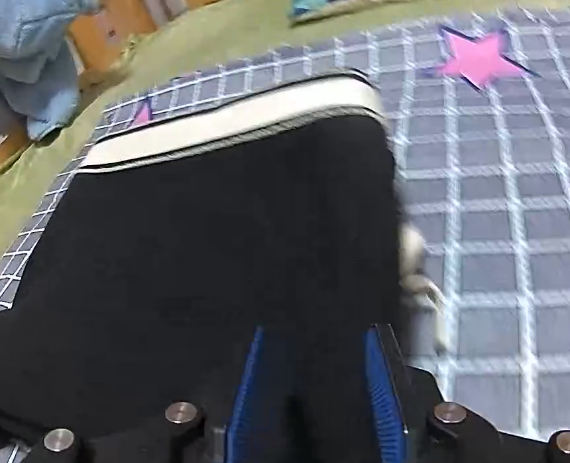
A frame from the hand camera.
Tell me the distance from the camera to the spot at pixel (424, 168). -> ~29.8cm
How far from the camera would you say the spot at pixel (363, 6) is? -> ~65.1cm
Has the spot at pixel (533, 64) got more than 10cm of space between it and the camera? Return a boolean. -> True
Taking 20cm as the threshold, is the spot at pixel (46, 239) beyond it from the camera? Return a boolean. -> True
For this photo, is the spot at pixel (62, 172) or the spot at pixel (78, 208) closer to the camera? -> The spot at pixel (78, 208)
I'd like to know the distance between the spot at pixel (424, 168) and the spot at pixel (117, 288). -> ~23.3cm
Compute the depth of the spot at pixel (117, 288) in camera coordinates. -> ~23.6cm
